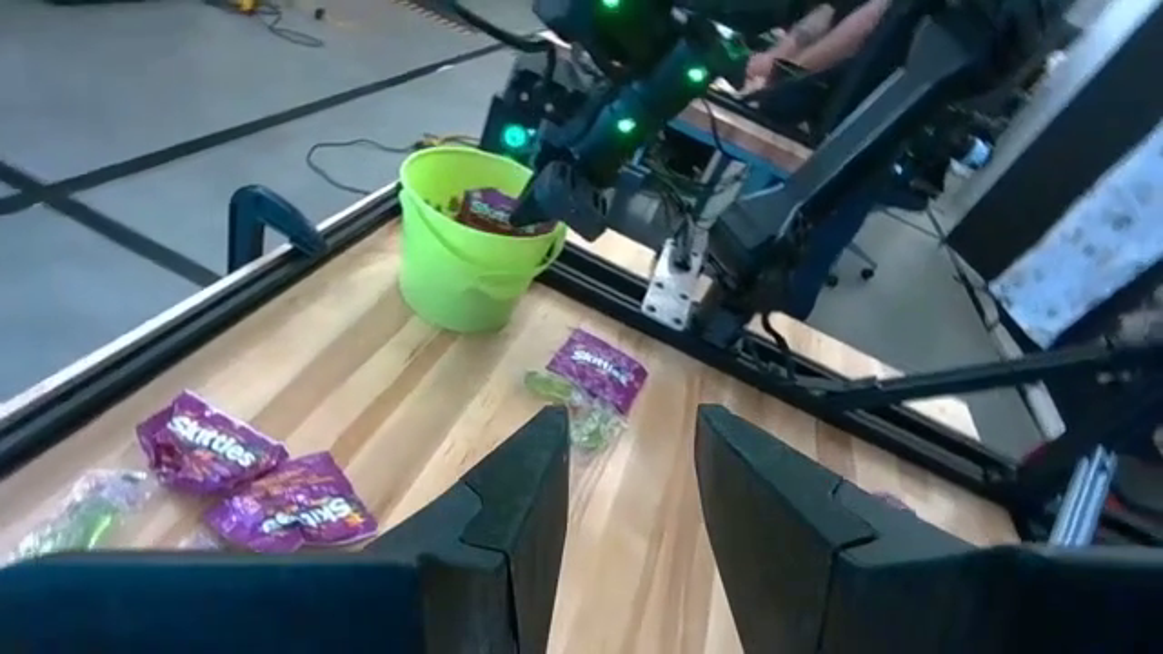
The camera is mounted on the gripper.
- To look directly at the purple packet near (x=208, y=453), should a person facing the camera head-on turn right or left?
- right
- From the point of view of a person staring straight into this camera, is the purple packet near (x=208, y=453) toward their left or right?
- right
